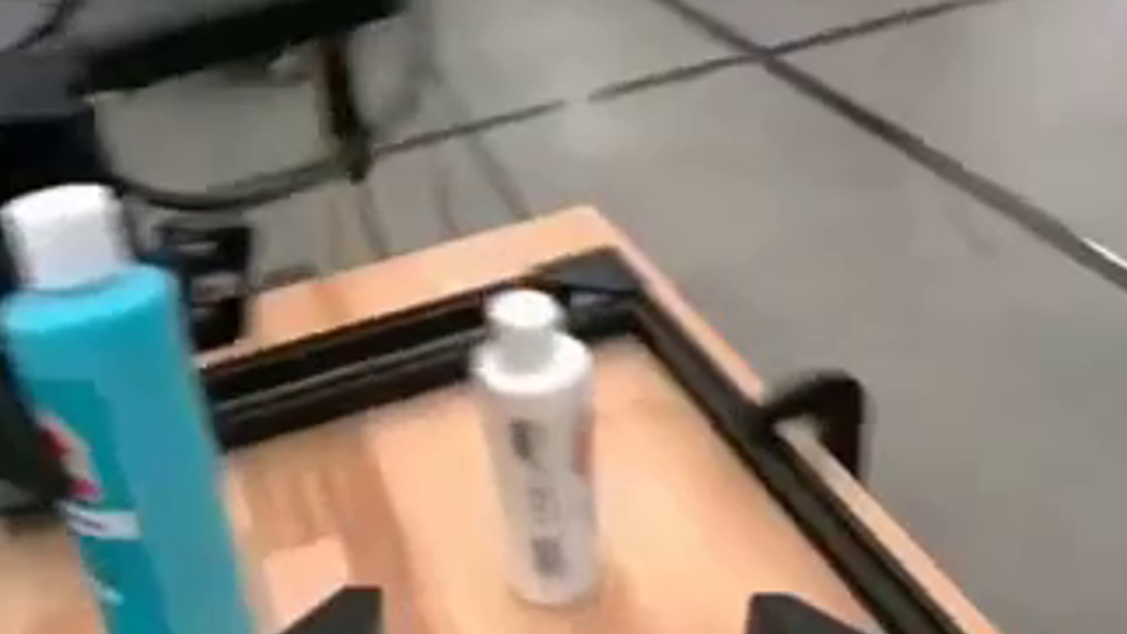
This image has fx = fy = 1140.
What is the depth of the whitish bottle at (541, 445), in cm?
51.2
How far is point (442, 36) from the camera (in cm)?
376.9
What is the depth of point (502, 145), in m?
3.055
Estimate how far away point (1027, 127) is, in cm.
274.9
